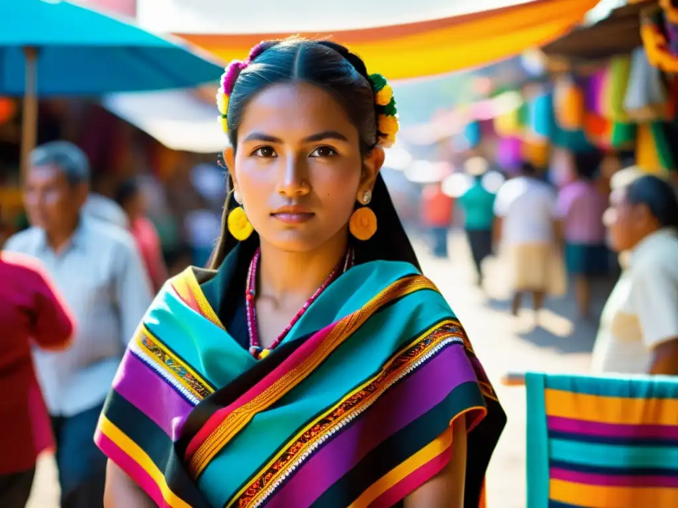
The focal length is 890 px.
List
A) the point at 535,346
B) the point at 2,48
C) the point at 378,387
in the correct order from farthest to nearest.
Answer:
the point at 535,346 → the point at 2,48 → the point at 378,387

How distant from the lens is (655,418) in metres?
2.62

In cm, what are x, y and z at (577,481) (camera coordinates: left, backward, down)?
(-71, -265, 68)

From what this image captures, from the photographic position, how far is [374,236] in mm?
2176

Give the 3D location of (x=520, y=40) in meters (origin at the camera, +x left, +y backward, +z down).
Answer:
(-0.95, -4.64, -1.12)

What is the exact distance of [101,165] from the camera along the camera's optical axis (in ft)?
38.2

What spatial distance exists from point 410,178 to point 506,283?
65.9 ft

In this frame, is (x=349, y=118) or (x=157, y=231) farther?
(x=157, y=231)

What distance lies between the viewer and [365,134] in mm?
2047

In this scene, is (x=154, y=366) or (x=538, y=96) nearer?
(x=154, y=366)

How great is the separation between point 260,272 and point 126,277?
6.66 feet

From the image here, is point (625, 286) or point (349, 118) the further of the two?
point (625, 286)

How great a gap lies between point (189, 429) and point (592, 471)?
4.35ft

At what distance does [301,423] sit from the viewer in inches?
73.8

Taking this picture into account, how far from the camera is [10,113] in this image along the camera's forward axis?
30.1 feet

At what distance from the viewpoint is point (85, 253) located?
4055mm

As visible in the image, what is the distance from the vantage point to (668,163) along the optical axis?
23.4 feet

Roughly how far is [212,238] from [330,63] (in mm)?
8039

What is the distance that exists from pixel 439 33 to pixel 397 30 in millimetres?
244

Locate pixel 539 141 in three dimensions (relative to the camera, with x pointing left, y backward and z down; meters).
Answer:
(-2.77, -12.26, -1.55)

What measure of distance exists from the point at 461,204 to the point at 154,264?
7.56 m

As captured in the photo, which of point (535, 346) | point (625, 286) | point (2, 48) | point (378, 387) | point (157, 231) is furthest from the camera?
point (157, 231)

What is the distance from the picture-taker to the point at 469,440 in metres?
2.09
